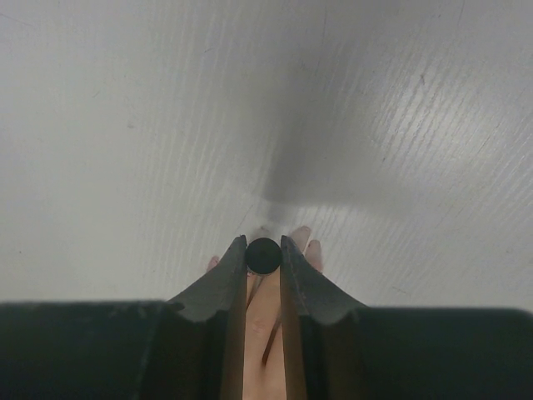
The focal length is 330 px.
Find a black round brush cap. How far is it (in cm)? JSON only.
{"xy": [263, 252], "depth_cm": 13.1}
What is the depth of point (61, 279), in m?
0.24
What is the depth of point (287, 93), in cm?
14.6
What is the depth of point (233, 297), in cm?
8.0
